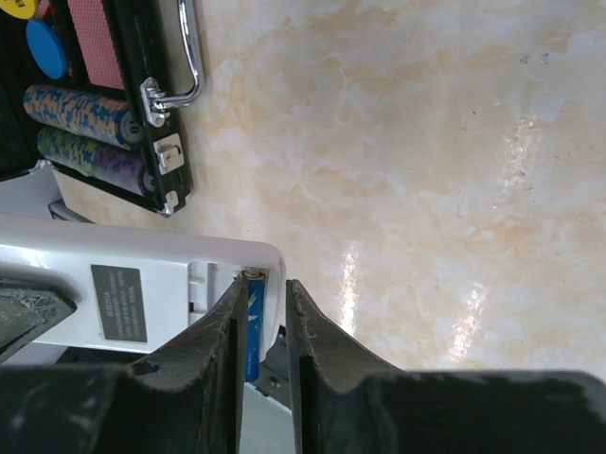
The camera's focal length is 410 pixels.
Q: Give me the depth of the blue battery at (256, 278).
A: I'd estimate 14.6 centimetres.
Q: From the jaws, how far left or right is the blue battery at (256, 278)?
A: For the blue battery at (256, 278): 0.4 centimetres left.
